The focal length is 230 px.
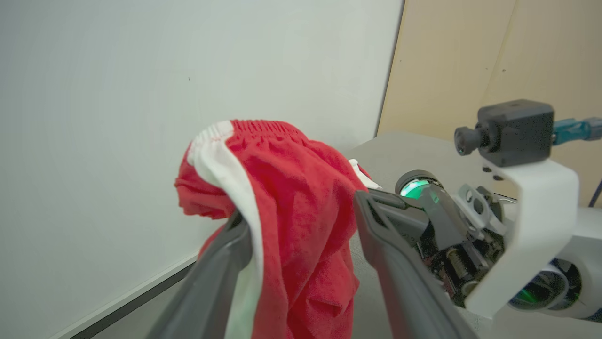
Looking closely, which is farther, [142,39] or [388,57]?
[388,57]

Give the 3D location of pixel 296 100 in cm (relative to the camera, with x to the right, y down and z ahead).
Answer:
(-1.9, -30.8, 89.3)

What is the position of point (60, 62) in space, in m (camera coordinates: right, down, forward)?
(-0.423, -0.207, 0.376)

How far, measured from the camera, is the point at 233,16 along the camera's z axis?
59.4 centimetres

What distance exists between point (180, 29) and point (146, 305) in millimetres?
750

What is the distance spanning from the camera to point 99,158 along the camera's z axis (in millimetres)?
467

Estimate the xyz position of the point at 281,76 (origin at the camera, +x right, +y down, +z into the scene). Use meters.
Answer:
(-0.069, -0.361, 0.791)

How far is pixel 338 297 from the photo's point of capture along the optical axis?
0.136 metres

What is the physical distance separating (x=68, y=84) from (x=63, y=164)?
0.152m

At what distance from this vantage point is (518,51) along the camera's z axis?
810mm

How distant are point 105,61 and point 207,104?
0.232m

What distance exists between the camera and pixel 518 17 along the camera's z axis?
80.5 cm

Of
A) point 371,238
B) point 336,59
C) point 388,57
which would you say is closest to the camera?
point 371,238

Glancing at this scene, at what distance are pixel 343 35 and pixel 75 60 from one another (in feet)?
3.097

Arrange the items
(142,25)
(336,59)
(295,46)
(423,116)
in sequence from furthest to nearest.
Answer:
1. (423,116)
2. (336,59)
3. (295,46)
4. (142,25)

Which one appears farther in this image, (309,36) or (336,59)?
(336,59)

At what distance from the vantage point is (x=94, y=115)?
0.438 metres

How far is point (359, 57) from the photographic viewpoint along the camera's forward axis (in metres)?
1.147

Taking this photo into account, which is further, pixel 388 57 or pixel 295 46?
pixel 388 57

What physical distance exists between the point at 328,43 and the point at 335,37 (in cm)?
5.9

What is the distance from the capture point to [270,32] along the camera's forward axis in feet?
2.300

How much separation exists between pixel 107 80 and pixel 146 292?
564 mm

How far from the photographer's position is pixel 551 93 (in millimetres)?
754
